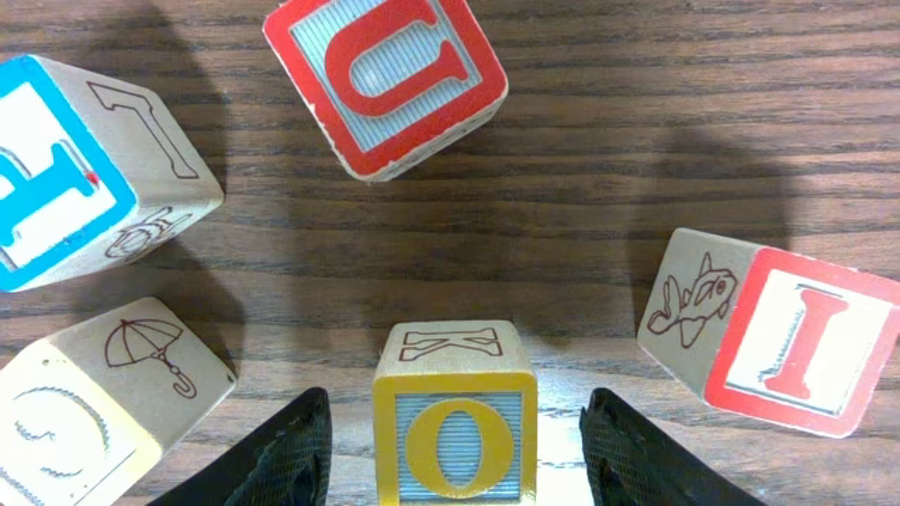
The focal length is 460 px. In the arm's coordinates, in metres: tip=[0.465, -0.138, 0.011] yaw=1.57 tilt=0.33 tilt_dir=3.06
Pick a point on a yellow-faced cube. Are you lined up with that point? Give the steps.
Yellow-faced cube: at (454, 391)
Spot straight below the gripper: (448, 414)
Error right in the image: about 0.000 m
Error up in the image: about 0.011 m
Image right, in the arm's axes = (cos(yaw), sin(yaw)) = (cos(1.57), sin(1.57)) = (0.001, 1.000)
Image up, in the arm's axes = (-sin(yaw), cos(yaw)) = (-1.000, 0.001)
Move = error right * image right + error up * image up = 0.000 * (0.001, 1.000) + 0.011 * (-1.000, 0.001) = (-0.011, 0.000) m
Goal = tip + move = (0.465, -0.138) + (-0.011, 0.000) = (0.454, -0.138) m
Length of the move = sqrt((-0.011)^2 + 0.000^2) = 0.011 m
Lined up (within 0.02 m)? 0.011 < 0.02, so yes
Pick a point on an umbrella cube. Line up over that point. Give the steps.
Umbrella cube: at (114, 385)
Spot straight below the gripper: (448, 414)
Error right in the image: about -0.062 m
Error up in the image: about 0.010 m
Image right, in the arm's axes = (cos(yaw), sin(yaw)) = (cos(1.57), sin(1.57)) = (0.001, 1.000)
Image up, in the arm's axes = (-sin(yaw), cos(yaw)) = (-1.000, 0.001)
Move = error right * image right + error up * image up = -0.062 * (0.001, 1.000) + 0.010 * (-1.000, 0.001) = (-0.010, -0.062) m
Goal = tip + move = (0.465, -0.138) + (-0.010, -0.062) = (0.455, -0.200) m
Length of the move = sqrt((-0.010)^2 + (-0.062)^2) = 0.063 m
Lined up to begin with (within 0.02 m)? 0.063 >= 0.02, so no
